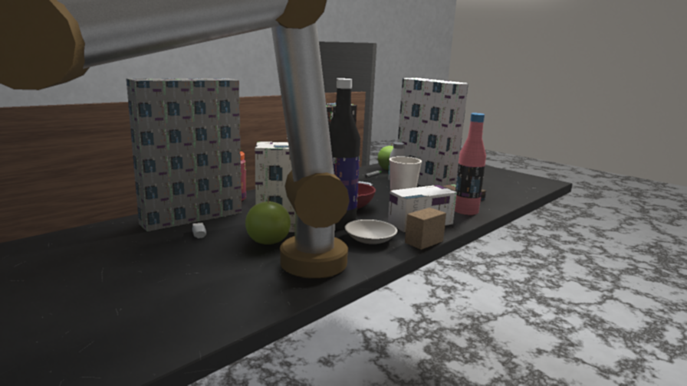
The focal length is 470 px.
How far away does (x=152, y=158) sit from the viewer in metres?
0.89

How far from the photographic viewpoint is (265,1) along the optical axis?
60.3 cm

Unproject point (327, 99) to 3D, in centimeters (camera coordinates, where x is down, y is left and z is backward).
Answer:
(-35.9, 6.0, -179.4)

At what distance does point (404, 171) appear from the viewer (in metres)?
1.08

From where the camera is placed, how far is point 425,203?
38.38 inches

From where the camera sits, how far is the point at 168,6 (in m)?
0.51

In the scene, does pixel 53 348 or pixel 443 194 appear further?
pixel 443 194

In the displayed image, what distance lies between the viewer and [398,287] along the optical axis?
2239 mm

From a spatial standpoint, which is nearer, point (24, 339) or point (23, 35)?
point (23, 35)

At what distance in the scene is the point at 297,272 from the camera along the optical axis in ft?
2.47

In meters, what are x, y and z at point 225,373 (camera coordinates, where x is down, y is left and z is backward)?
(0.615, 0.401, -1.598)

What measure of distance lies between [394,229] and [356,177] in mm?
133

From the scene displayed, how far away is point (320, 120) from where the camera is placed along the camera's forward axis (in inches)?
27.84

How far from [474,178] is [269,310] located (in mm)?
611

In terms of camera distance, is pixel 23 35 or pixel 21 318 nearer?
pixel 23 35

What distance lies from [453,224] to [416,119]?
38.7cm

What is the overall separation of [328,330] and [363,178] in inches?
30.71

